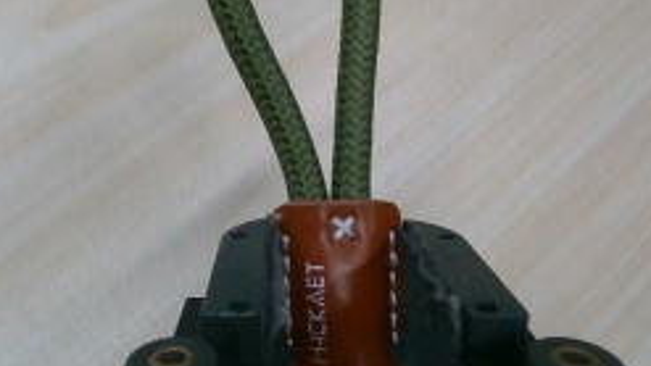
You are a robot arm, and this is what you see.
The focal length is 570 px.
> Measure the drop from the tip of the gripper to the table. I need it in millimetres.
31 mm.
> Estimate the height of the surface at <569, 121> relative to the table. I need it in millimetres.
0 mm.
